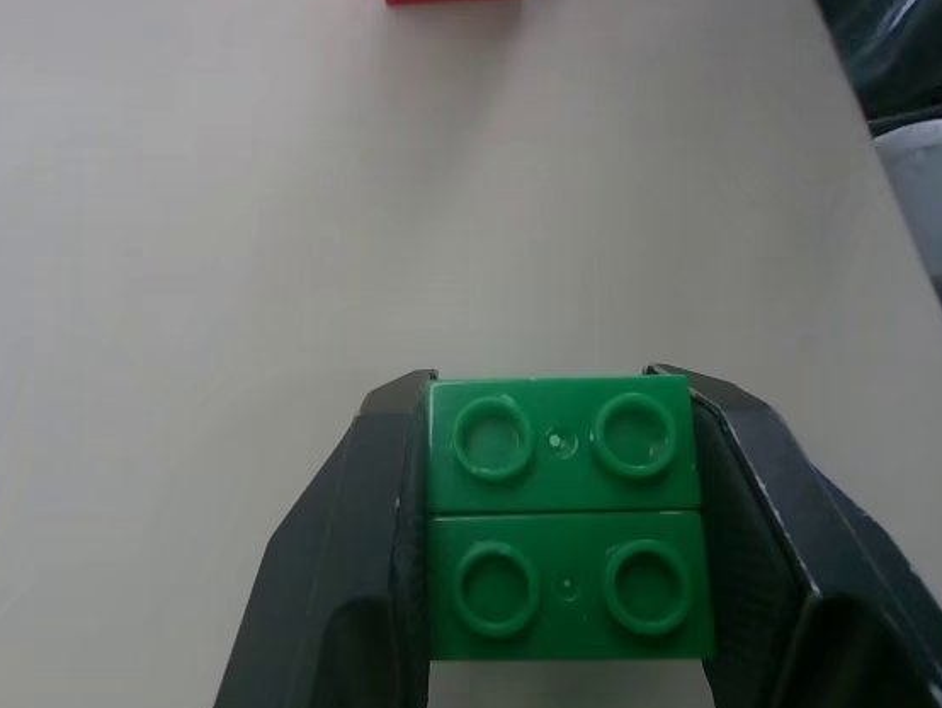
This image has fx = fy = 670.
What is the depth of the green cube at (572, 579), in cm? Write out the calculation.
Physical size ≈ 1.6 cm
Opposite edges: (572, 514), (572, 659)
Size in the image = 659 - 514 = 145 px
Distance = focal length * physical size / size in the image = 670 * 1.6 / 145 = 7.4 cm
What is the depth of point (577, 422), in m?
0.078
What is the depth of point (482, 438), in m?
0.078
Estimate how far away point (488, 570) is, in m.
0.075
